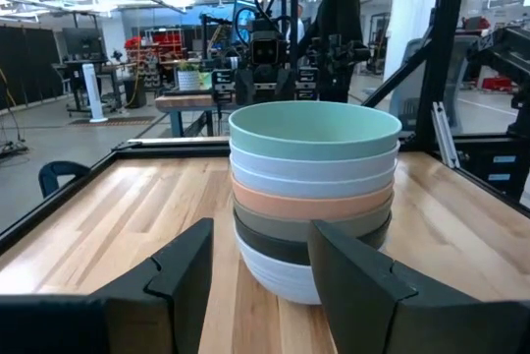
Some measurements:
Q1. The pale green bowl at (310, 131) left of the gripper? Return a boolean.
A1. False

Q2. tcp to the white bowl at (299, 170) along the approach axis, how far
Give it in cm. Roughly is fine.
A2. 12 centimetres

Q3. Left or right: which way must the jaws travel to line up with the white bowl at (299, 170)?
A3. Right

